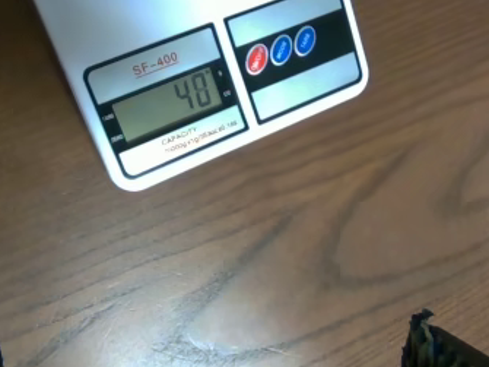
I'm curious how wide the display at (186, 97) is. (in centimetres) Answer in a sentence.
To fit around the display at (186, 97), the fingers should spread 1.9 cm.
